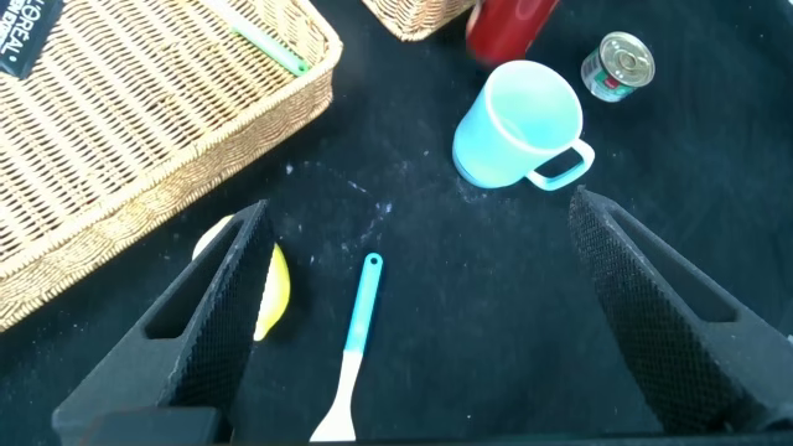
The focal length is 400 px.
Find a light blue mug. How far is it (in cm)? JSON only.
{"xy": [522, 124], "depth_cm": 34.9}
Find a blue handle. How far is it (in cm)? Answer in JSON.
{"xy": [373, 264], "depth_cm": 31.8}
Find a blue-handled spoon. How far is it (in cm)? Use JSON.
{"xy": [340, 425], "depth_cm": 29.3}
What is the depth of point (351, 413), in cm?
29.9
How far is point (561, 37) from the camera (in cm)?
45.6
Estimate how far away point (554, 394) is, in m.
0.335
